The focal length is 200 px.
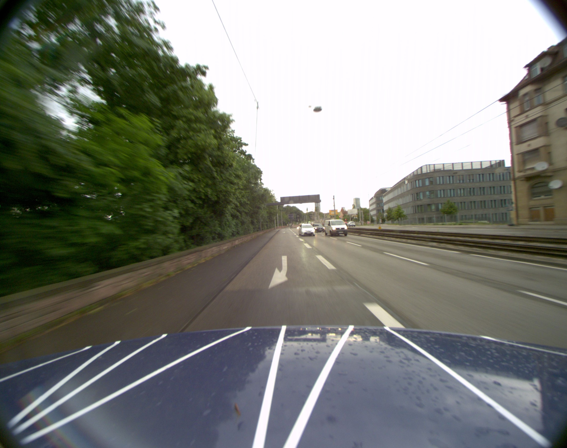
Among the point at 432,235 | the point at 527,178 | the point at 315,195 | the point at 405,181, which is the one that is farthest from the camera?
the point at 405,181

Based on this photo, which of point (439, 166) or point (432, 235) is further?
point (439, 166)

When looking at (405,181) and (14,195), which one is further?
(405,181)

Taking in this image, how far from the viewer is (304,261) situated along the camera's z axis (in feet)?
29.1

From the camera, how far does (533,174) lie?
21.8 meters

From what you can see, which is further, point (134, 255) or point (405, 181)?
point (405, 181)

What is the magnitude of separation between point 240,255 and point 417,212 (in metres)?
62.4

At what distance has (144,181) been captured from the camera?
6.48m

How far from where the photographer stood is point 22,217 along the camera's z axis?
5163mm

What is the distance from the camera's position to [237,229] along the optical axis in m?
17.5

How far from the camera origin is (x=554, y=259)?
6.84 m

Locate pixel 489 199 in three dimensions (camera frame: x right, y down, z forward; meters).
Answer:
(55.48, -7.29, 54.04)

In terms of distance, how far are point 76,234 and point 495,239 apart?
19.2 m

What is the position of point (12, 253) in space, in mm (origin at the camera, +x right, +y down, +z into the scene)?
(-4968, 506, 3640)

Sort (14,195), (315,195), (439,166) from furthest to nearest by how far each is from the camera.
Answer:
(439,166) > (315,195) > (14,195)

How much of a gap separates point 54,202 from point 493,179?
8059 centimetres

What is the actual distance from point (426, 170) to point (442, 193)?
328 inches

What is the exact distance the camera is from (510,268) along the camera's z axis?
637 cm

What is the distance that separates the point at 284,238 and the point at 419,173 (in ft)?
174

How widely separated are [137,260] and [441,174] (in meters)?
68.9

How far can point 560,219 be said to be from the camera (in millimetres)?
20359

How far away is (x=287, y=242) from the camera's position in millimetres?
17759

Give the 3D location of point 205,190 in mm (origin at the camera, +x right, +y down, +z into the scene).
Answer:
(-4268, -1911, 10691)
